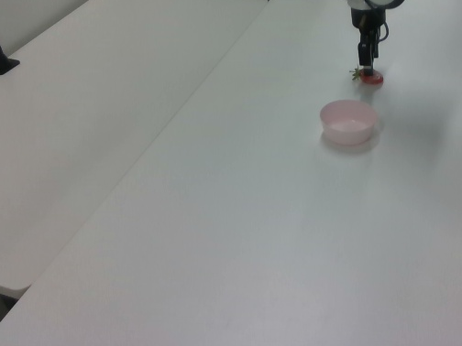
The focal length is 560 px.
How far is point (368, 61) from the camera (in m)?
1.25
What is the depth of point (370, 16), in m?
1.21
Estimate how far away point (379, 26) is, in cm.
122.6
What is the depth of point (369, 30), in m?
1.23
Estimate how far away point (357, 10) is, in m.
1.22
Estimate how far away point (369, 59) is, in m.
1.24
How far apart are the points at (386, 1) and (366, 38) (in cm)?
19.7
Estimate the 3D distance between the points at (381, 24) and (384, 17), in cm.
1.6
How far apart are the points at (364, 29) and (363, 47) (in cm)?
4.0
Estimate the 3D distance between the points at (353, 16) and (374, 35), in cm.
6.8
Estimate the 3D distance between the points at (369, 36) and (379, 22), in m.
0.04
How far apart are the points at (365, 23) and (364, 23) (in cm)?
0.2
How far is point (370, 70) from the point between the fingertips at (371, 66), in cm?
4.7
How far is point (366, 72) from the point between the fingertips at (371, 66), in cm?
4.9
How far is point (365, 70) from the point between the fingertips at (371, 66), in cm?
5.1
